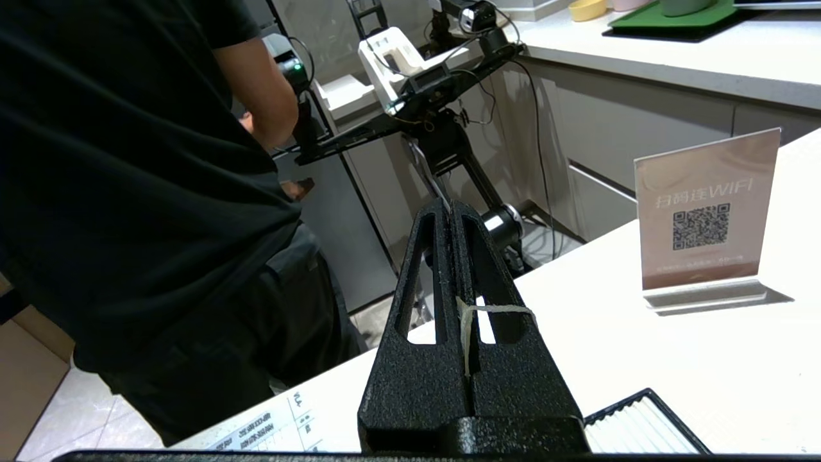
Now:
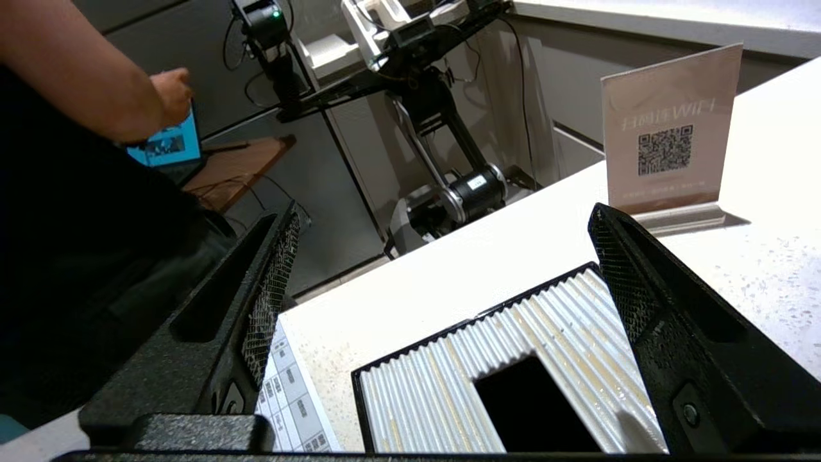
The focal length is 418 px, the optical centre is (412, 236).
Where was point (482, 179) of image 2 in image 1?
[499, 220]
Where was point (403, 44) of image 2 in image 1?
[419, 90]
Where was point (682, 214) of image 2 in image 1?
[719, 288]
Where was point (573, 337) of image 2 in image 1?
out of view
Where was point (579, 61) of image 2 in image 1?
[594, 103]
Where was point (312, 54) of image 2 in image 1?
[329, 95]
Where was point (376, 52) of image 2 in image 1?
[393, 98]
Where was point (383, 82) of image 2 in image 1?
[399, 124]
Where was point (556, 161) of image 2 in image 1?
[572, 198]
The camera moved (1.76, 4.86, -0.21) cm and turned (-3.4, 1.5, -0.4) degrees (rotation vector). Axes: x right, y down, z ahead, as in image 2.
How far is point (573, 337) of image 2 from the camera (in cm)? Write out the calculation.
In image 1: out of view, so can't triangulate
Depth by eye ≈ 17.4 cm
